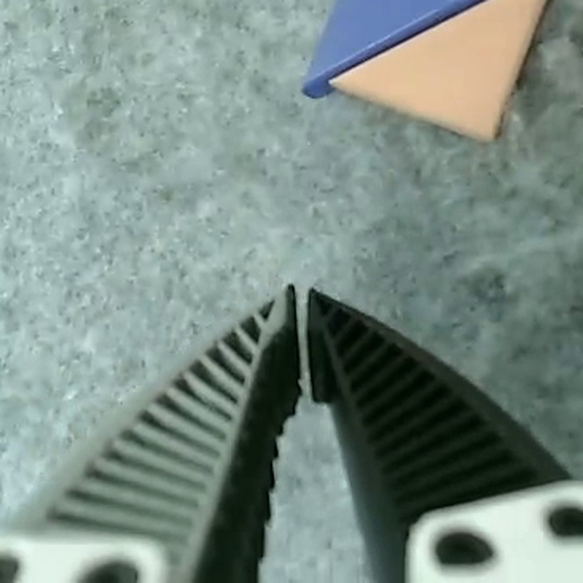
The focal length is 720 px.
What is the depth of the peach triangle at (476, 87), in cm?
13.7
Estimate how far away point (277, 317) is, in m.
0.12
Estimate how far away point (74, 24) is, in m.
0.18
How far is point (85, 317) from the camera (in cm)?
17.4
